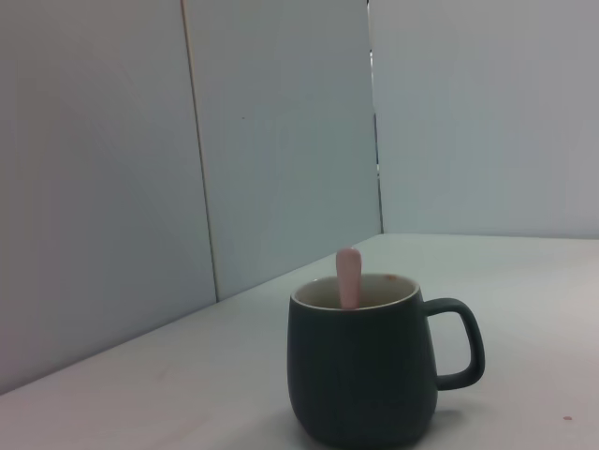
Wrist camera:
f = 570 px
- I'd like the distance from the camera to the cup.
- Around 31.8 centimetres.
- So how far away from us is the point at (x=80, y=260) in this picture?
- Roughly 50.8 centimetres.
